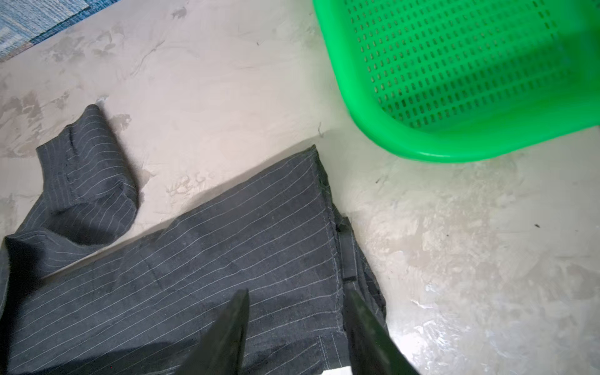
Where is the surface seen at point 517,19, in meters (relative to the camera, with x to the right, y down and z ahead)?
(0.211, -0.148, 0.201)

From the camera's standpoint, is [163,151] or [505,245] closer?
[505,245]

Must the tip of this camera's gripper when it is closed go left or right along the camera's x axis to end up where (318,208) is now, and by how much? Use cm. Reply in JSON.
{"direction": "right", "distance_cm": 2.1}

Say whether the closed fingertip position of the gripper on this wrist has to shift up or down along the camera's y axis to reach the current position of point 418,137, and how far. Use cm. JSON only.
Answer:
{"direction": "up", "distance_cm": 7.6}

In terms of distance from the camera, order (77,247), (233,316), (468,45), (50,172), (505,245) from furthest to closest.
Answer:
(50,172) > (77,247) > (468,45) > (505,245) > (233,316)

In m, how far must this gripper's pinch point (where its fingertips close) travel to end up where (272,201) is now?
0.114

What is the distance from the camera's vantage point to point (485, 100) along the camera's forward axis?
0.197 metres

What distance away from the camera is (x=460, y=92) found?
20.1 centimetres

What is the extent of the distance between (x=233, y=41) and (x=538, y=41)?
316 millimetres

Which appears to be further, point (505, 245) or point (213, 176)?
point (213, 176)

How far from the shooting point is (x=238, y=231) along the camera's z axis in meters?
0.198

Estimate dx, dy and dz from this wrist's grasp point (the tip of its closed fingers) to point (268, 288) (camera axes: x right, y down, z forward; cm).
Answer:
(-2.5, 4.2, 10.6)

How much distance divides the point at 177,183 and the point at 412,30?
30.6cm

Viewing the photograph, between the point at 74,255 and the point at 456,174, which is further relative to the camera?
the point at 74,255

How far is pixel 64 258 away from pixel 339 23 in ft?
1.262

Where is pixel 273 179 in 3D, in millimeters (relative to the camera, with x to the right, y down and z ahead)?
(-22, -5, 205)

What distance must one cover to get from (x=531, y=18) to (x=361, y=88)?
8.52 inches

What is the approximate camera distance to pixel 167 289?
21.7cm

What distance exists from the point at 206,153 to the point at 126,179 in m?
0.103

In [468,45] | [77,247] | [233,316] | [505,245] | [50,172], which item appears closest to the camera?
[233,316]

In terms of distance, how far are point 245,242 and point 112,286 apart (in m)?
0.163

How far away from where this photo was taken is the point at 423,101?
0.206 meters

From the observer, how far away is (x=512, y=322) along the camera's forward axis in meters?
0.177

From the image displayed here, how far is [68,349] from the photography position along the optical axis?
0.776ft

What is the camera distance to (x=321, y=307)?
188mm

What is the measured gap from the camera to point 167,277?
8.42 inches

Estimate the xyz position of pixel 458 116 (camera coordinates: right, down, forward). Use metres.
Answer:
(0.153, -0.060, 0.198)
